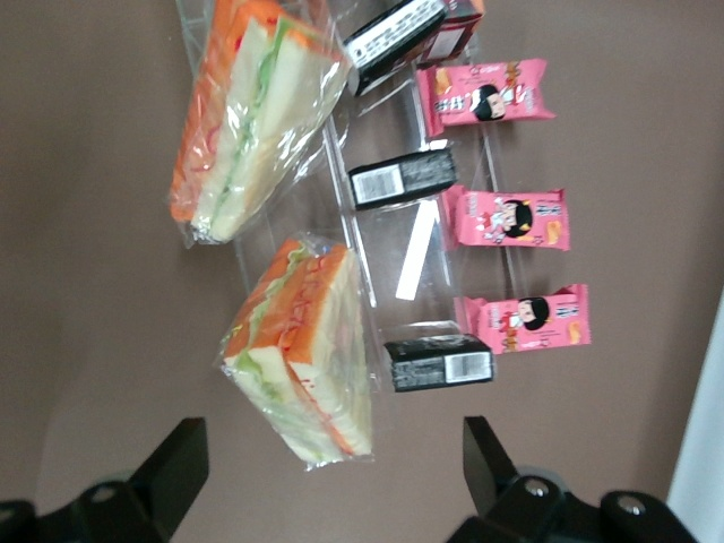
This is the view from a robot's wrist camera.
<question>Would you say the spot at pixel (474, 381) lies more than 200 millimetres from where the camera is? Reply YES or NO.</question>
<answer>YES.</answer>
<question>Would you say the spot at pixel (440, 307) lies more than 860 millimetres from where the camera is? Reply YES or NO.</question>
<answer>NO.</answer>
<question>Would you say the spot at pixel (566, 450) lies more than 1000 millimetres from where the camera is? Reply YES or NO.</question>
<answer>NO.</answer>
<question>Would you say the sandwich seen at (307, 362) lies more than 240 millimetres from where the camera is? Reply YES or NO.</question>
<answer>NO.</answer>
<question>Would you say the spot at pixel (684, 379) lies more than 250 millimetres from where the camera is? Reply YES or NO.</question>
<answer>YES.</answer>
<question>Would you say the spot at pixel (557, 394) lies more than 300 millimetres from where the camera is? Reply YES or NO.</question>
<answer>YES.</answer>
